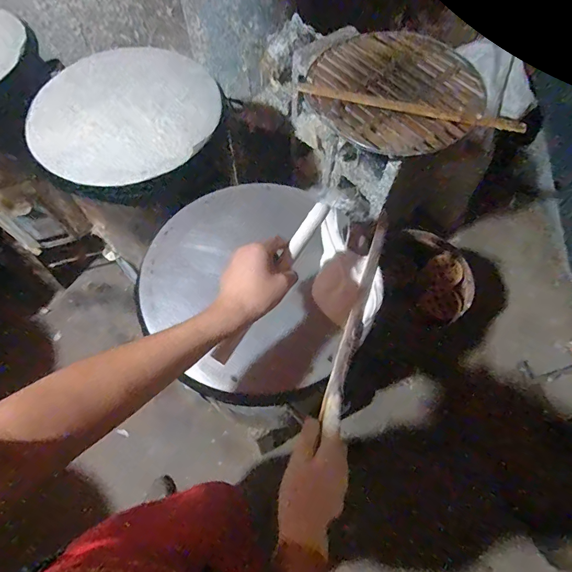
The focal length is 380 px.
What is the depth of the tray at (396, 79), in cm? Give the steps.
Edges: (305, 98), (487, 98)
Physical span ~ 41.0 cm
Span in the image = 487 - 305 = 182 px
Depth = focal length * physical span / span in the image = 380 * 41.0 / 182 = 85.6 cm
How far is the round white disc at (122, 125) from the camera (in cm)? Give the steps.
Edges: (26, 116), (220, 116)
Physical span ~ 38.8 cm
Span in the image = 220 - 26 = 194 px
Depth = focal length * physical span / span in the image = 380 * 38.8 / 194 = 76.0 cm
